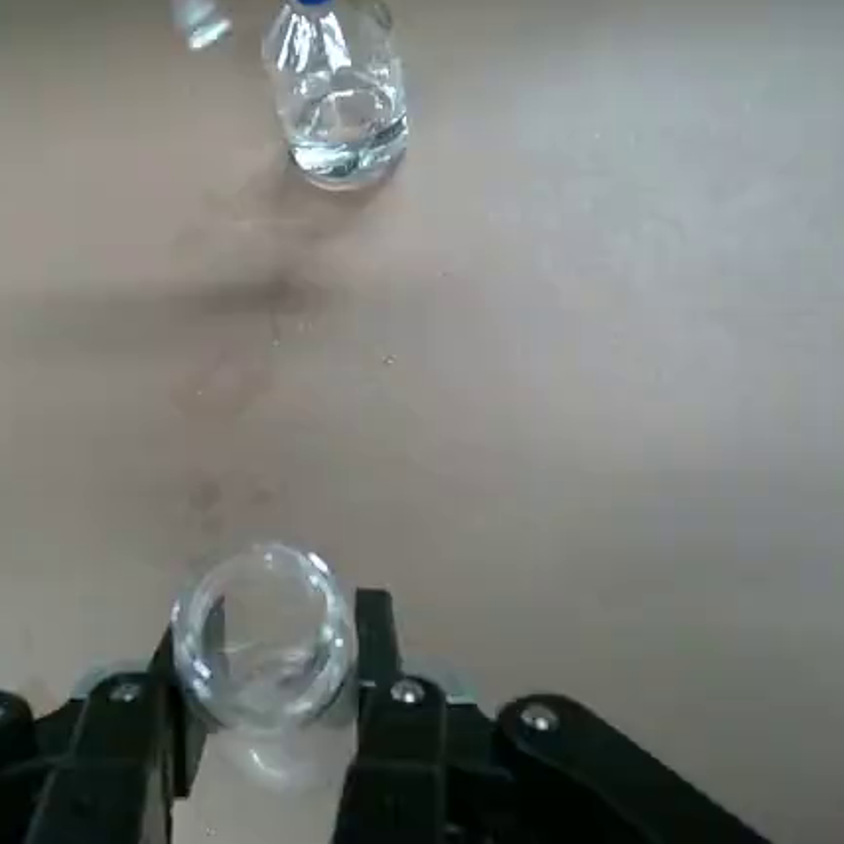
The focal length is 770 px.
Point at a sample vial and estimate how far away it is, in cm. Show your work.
Location: (265, 635)
Edge pixels: (176, 665), (353, 665)
Apparent size = 353 − 176 = 177 px
Actual size ≈ 2.8 cm
Depth = focal length × actual size / apparent size = 770 × 2.8 / 177 = 12.2 cm
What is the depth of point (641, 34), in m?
0.360
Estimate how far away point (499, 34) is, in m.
0.377
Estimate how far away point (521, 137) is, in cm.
34.6
